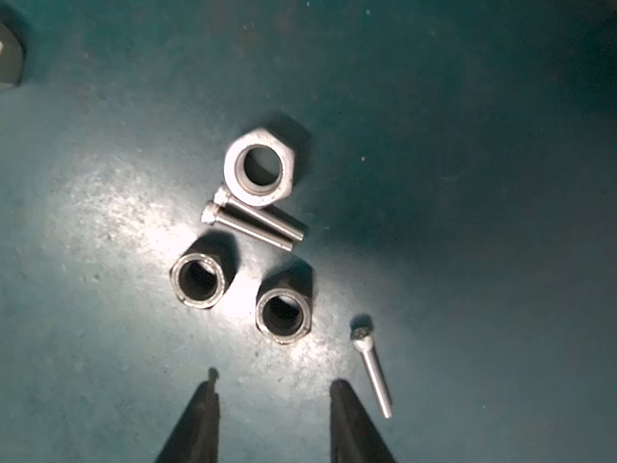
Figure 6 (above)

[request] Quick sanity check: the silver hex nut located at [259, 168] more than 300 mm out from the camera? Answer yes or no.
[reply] No.
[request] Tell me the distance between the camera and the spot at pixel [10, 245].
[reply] About 148 mm.
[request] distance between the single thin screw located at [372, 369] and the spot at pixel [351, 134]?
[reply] About 86 mm.
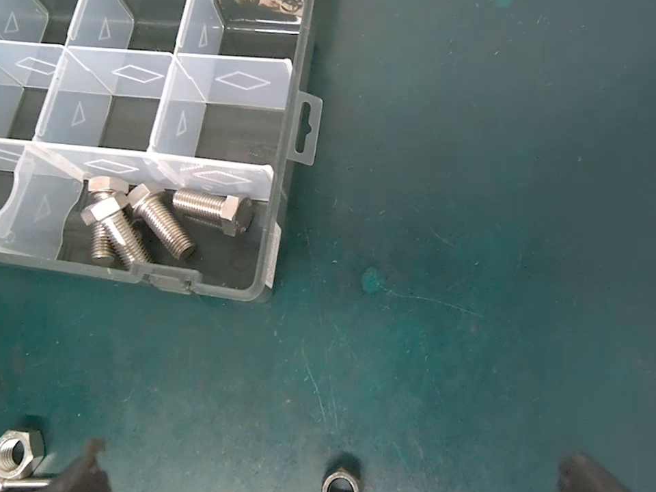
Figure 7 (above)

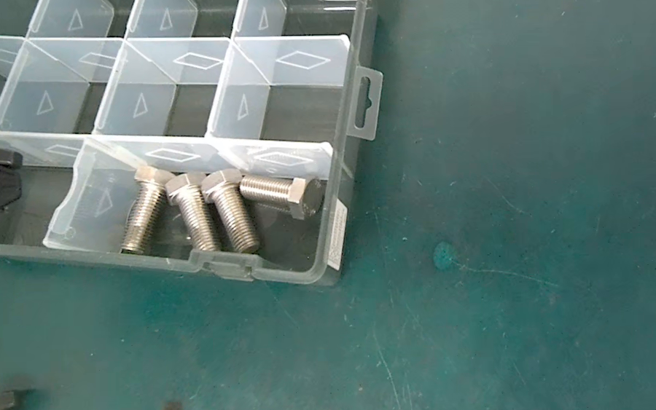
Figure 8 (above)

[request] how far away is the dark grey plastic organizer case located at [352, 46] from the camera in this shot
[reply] About 296 mm.
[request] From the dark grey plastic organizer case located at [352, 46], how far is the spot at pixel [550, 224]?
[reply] About 157 mm.
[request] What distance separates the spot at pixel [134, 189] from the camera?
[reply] About 355 mm.
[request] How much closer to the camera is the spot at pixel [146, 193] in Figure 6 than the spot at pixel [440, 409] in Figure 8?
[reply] 130 mm.
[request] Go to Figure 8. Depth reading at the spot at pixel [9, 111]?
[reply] About 355 mm.
